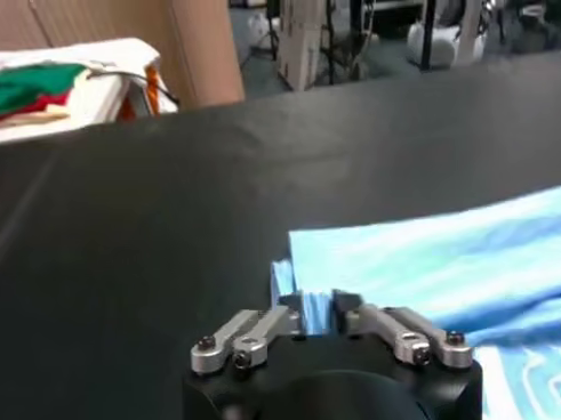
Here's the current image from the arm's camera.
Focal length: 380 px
1. Tell me the distance from the viewpoint to the spot at pixel (325, 85).
A: 1688mm
B: 2482mm
C: 1148mm
B
2. Which of the spot at pixel (56, 75) and the spot at pixel (263, 126) is at the front, depth-wise?
A: the spot at pixel (56, 75)
B: the spot at pixel (263, 126)
B
3. Which is closer to where the photo was taken from, the spot at pixel (189, 164) or the spot at pixel (85, 111)?
A: the spot at pixel (189, 164)
B: the spot at pixel (85, 111)
A
4. Find the distance between the spot at pixel (344, 224) and the camera.
A: 146mm
B: 220mm
C: 332mm
C
5. what depth is the spot at pixel (237, 74) at
A: 1453mm
B: 2257mm
A
6. Find the distance between the spot at pixel (56, 75) and the spot at pixel (237, 74).
A: 850mm
B: 574mm
A
